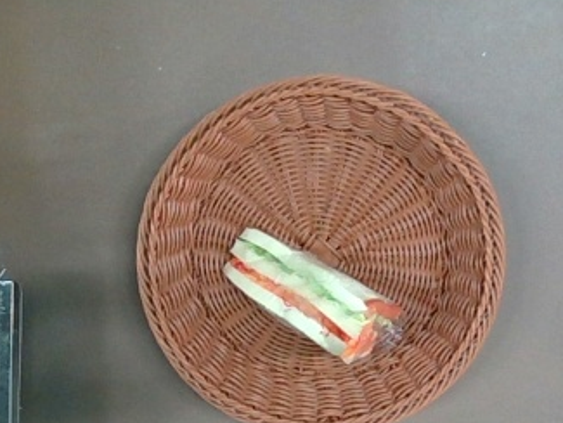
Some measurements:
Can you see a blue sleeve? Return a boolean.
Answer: False
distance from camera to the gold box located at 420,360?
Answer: I can't answer that: there isn't a gold box in the photo.
